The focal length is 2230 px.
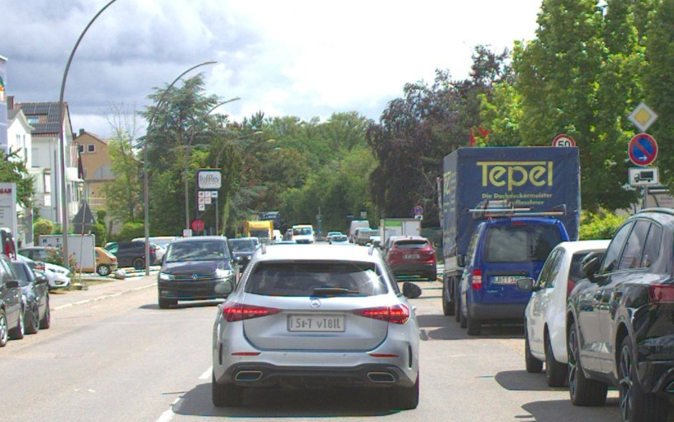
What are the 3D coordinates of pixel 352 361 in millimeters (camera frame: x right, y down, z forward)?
(123, 1216, 18197)

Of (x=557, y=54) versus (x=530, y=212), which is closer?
(x=530, y=212)

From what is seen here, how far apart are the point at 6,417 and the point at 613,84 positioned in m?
43.7

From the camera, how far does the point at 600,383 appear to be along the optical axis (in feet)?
64.1

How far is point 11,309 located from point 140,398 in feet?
41.7

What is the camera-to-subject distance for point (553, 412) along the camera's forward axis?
19302 millimetres

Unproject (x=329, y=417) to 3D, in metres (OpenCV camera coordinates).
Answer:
(-0.06, 1.73, 18.81)

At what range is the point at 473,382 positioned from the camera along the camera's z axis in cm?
2332

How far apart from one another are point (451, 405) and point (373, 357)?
2050 mm

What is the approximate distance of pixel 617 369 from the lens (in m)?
18.6

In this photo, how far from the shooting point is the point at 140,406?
64.9 feet

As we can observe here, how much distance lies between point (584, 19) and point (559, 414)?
41.1 meters

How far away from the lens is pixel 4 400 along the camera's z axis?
21.1 m

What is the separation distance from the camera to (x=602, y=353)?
19285mm

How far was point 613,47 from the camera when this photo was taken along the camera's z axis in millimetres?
59176

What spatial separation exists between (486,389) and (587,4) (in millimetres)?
38683

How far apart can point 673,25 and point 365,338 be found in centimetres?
3522

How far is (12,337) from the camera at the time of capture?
110 ft

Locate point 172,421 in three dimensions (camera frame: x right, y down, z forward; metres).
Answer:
(-1.33, 1.69, 18.05)
